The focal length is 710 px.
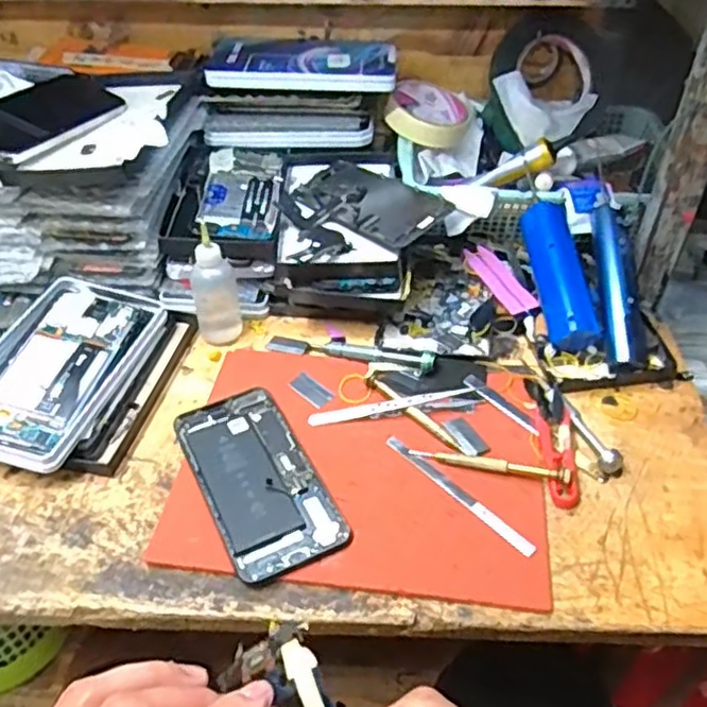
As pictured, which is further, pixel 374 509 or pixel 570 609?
pixel 374 509

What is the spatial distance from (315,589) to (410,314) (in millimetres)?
269

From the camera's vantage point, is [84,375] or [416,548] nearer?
[416,548]

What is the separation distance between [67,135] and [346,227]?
0.805ft

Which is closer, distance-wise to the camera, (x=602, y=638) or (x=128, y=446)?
(x=602, y=638)

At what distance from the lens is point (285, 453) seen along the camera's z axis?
50.6cm

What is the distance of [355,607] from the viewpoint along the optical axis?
1.413 ft

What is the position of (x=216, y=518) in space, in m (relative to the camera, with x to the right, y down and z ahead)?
(-0.091, 0.109, 0.467)

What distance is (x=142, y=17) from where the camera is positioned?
713 mm

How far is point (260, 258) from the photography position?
0.617 meters

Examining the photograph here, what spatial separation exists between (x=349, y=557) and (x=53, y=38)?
2.065 ft

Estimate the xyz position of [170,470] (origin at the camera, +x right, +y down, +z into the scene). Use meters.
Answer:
(-0.131, 0.084, 0.507)

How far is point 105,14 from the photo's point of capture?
70.6 cm

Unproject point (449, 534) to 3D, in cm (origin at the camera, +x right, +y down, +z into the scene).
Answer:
(6.3, 11.8, 46.1)

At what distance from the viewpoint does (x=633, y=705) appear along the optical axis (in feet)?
2.826

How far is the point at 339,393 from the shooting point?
55.3 centimetres

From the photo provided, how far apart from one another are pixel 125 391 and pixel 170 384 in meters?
0.037

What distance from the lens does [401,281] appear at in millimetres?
583

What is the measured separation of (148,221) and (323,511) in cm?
29.3

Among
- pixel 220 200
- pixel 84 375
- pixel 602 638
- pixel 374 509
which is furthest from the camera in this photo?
pixel 220 200

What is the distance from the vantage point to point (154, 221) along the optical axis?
1.973 feet

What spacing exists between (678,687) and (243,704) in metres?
0.659

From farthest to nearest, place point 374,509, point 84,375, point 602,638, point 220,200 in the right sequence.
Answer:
1. point 220,200
2. point 84,375
3. point 374,509
4. point 602,638
